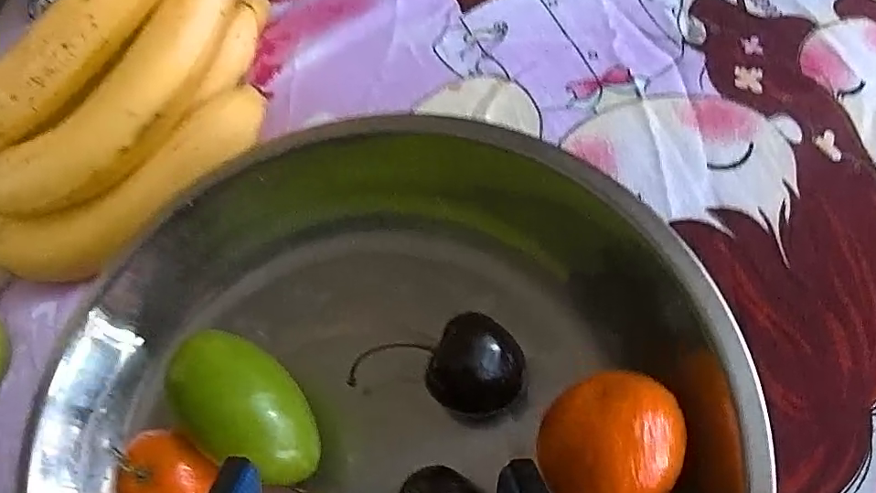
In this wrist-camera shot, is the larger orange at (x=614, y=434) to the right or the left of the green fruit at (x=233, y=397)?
Right.
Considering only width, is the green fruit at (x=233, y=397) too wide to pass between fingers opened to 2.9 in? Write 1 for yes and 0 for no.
0
